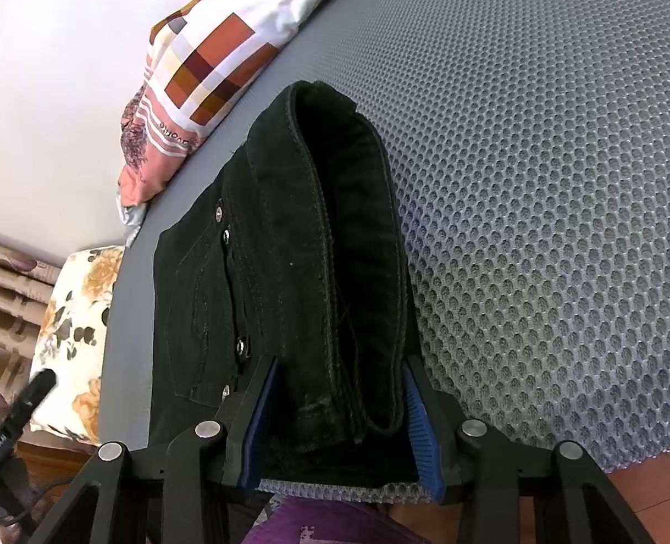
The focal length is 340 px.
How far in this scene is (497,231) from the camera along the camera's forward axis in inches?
4.90

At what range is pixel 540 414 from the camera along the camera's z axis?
0.296ft

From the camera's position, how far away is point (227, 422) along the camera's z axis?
0.08 m

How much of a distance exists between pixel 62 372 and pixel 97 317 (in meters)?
0.20

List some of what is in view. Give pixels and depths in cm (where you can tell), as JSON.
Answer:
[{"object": "grey mesh mattress", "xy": [587, 179]}, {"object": "black pants", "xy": [285, 256], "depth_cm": 12.5}, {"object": "checked pillow", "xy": [230, 37], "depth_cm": 37.3}]

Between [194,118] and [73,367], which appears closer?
[194,118]

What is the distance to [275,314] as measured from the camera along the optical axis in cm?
12.5

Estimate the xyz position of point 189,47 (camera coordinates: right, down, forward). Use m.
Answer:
(-0.215, -0.333, 0.387)

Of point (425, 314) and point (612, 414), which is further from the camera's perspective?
point (425, 314)

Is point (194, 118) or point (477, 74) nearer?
point (477, 74)

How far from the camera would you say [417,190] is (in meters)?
0.16

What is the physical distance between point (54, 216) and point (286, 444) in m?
1.18

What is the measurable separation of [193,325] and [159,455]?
15.3cm

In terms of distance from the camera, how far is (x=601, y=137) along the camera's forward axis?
0.321ft

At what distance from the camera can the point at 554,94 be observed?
11.7cm

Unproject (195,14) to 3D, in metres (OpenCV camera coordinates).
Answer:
(-0.221, -0.409, 0.386)

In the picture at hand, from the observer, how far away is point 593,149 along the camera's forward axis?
0.10 metres

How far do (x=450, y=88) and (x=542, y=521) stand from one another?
0.657 ft
